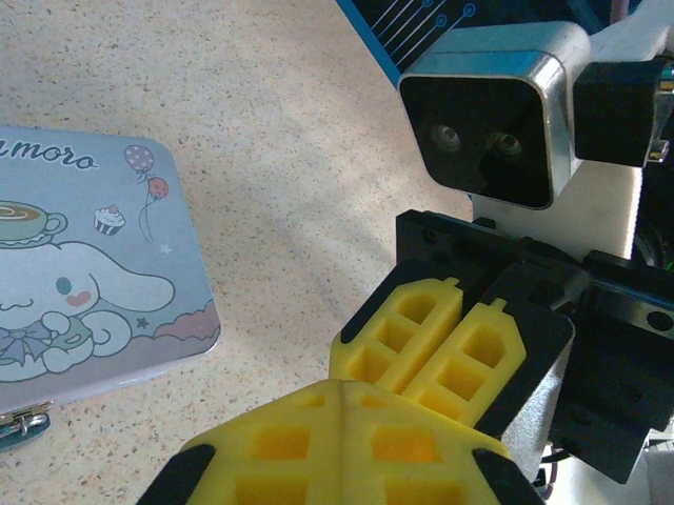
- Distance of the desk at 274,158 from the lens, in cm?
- Depth: 40.3 centimeters.
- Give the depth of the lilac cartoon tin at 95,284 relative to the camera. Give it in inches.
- 7.4 inches.
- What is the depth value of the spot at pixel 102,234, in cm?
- Somewhere near 19.9 centimeters.
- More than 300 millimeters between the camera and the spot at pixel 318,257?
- Yes.
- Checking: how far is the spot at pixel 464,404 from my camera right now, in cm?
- About 9.9 centimeters.
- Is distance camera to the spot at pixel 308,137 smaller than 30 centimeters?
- No.
